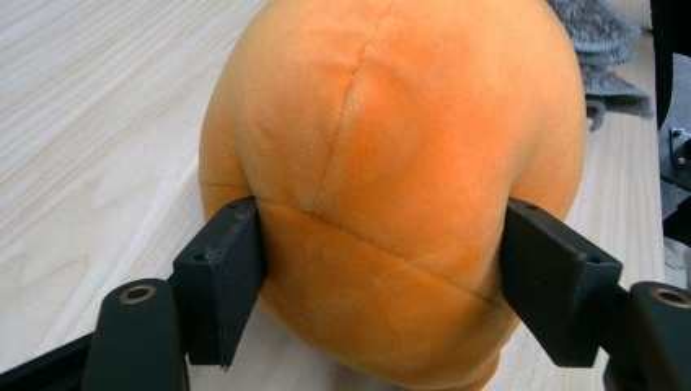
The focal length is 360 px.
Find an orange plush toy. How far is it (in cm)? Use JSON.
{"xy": [396, 113], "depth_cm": 7.1}
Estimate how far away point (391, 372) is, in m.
0.087
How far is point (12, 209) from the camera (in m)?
0.147
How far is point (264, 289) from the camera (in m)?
0.096
